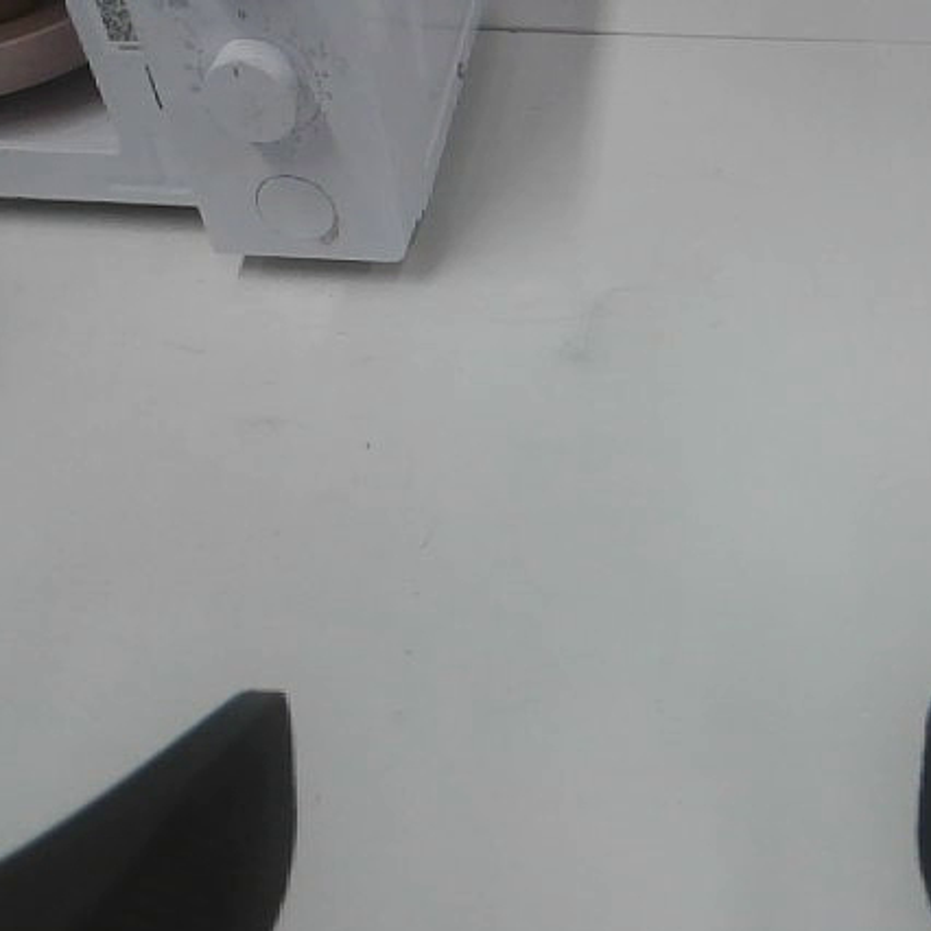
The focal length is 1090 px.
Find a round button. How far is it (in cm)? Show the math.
Location: (250, 81)
Opposite edges: (204, 91), (300, 91)
Size in the image = 300 - 204 = 96 px
Physical size ≈ 3.8 cm
Distance from the camera = focal length · physical size / size in the image = 1090 · 3.8 / 96 = 43.1 cm
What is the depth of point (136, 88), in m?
0.455
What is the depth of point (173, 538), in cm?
43.2
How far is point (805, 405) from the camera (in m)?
0.478
